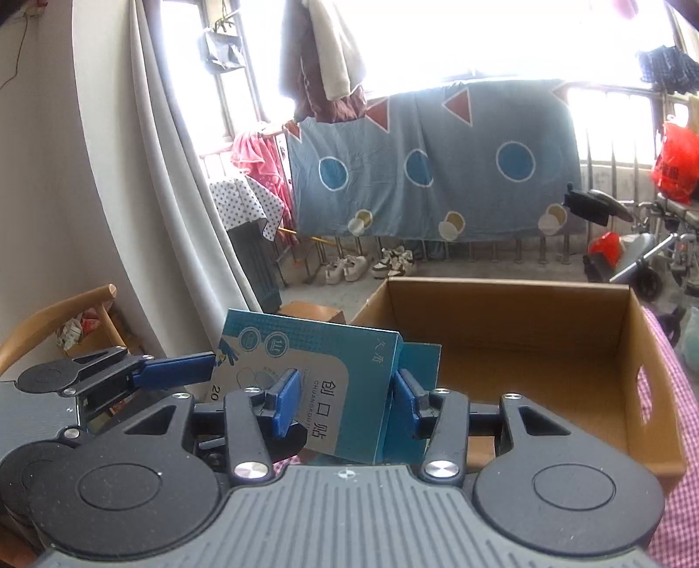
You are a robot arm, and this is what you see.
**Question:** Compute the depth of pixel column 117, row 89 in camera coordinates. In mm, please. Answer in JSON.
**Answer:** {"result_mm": 758}

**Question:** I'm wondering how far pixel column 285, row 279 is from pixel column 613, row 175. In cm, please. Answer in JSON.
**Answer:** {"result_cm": 203.1}

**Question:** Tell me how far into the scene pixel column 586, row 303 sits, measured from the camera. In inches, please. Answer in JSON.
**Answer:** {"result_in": 14.0}

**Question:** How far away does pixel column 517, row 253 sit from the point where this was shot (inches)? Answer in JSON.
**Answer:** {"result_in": 64.4}

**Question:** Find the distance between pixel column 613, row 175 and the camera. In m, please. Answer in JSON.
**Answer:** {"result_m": 1.176}

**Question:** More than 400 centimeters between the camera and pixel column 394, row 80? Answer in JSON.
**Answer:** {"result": false}

